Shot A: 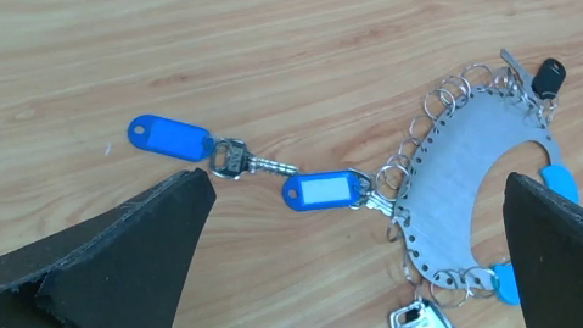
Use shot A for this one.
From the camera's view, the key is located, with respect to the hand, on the right.
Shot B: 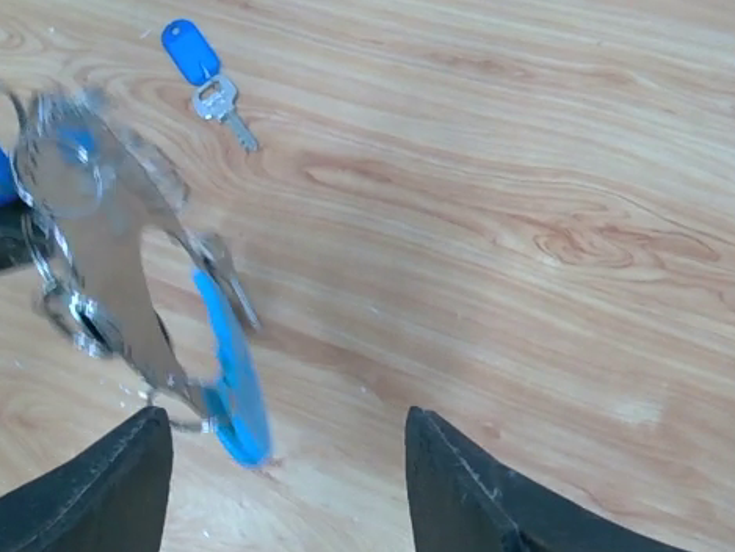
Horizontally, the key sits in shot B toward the left.
